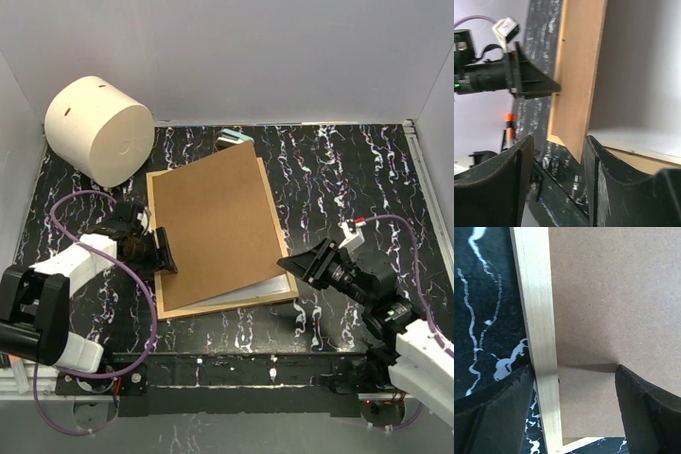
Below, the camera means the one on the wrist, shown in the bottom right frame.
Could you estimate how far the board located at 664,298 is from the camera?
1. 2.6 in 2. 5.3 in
2
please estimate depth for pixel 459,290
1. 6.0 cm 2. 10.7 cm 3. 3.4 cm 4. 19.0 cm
2
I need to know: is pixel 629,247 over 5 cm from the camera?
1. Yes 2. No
1
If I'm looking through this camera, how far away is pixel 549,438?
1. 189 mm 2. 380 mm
1
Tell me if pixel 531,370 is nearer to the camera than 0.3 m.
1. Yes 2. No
1
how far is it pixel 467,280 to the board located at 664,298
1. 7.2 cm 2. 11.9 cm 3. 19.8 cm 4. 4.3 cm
2
